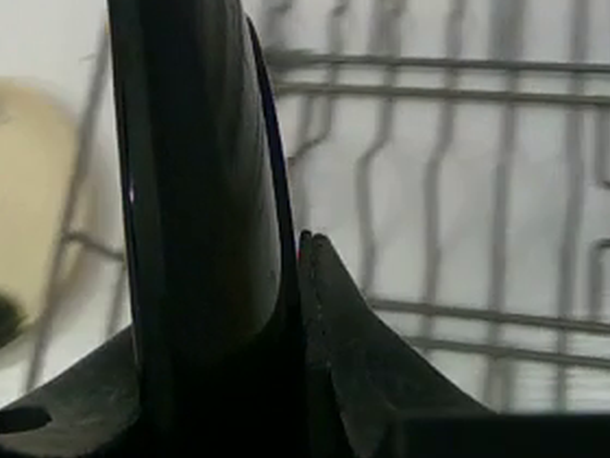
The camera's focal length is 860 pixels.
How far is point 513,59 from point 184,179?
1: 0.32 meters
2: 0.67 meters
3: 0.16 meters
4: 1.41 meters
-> 1
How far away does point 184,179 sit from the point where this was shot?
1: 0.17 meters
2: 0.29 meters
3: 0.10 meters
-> 3
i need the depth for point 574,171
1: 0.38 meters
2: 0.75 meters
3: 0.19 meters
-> 1
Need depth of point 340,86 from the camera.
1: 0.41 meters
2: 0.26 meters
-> 1
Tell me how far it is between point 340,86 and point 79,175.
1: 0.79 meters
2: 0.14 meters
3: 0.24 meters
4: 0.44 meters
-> 2
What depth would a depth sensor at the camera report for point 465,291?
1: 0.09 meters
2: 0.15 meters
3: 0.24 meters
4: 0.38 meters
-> 4
